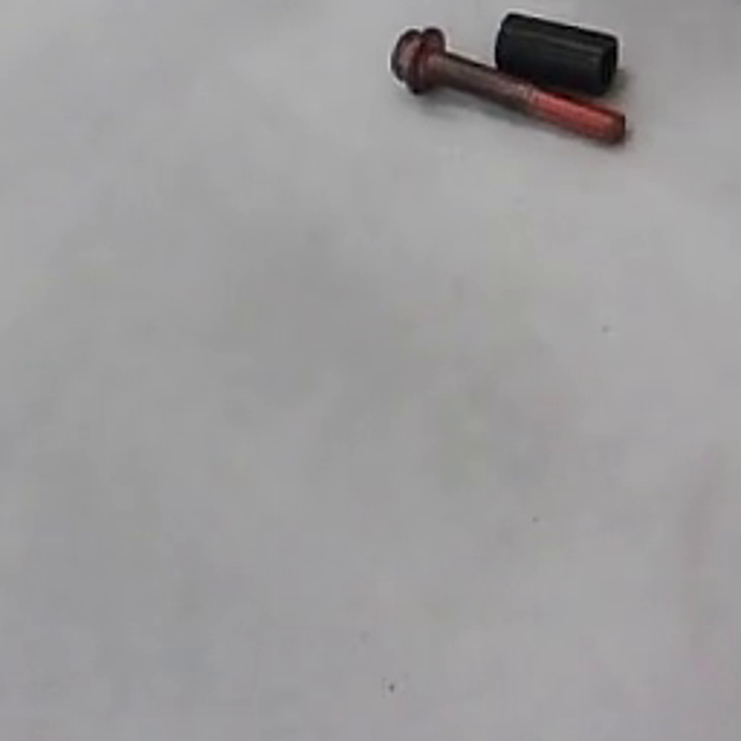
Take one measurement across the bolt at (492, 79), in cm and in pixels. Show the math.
True span ≈ 7.4 cm
Opposite edges: (391, 52), (620, 113)
Apparent span = √((620 − 391)² + (113 − 52)²) = 237 px
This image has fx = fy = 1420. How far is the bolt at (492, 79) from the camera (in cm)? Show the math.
Depth = focal length × true span / apparent span = 1420 × 7.4 / 237 = 44.3 cm
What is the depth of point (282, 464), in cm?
39.7
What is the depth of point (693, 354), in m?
0.391
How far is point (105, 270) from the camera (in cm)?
43.4
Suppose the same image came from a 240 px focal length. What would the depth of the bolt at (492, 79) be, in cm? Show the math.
Depth = focal length × true span / apparent span = 240 × 7.4 / 237 = 7.5 cm
